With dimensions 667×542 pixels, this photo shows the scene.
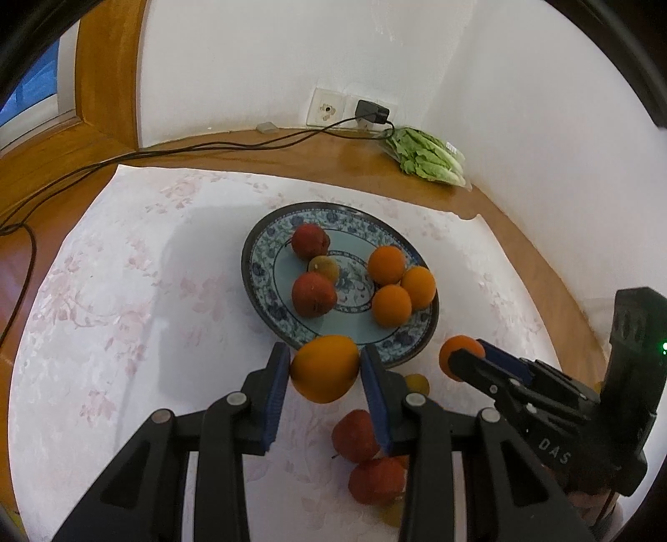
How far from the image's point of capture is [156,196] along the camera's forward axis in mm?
229

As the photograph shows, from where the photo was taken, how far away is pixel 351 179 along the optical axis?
1.209 ft

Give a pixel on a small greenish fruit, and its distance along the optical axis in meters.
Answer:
[323, 267], 0.198 meters

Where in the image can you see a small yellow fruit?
(417, 383)

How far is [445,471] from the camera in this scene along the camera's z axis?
0.04m

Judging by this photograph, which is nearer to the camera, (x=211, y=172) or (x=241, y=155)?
(x=211, y=172)

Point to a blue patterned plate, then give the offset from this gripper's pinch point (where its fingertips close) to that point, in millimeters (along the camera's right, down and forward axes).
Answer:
(267, 250), offset (-46, -64, 80)

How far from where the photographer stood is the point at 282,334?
158 millimetres

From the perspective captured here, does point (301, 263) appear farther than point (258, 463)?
Yes

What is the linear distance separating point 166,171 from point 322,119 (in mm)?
351

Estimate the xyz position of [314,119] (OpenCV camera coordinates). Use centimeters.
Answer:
(-1.7, -34.6, 45.4)

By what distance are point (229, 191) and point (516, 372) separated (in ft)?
1.08

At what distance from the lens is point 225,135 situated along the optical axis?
369 millimetres

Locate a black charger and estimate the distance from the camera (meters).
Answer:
[371, 110], 0.451 meters

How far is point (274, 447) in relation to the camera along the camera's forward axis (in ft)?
0.43

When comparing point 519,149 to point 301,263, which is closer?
point 301,263

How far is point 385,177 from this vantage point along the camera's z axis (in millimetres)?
408

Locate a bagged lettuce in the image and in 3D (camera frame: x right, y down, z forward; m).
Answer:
(425, 156), at (0.208, -0.260, 0.441)

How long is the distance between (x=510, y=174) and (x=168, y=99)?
30.51 inches

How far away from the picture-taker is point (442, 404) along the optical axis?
0.18 metres

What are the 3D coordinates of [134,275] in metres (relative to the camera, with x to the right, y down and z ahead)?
(-0.153, -0.007, 0.167)

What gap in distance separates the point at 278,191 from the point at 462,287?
24.9cm
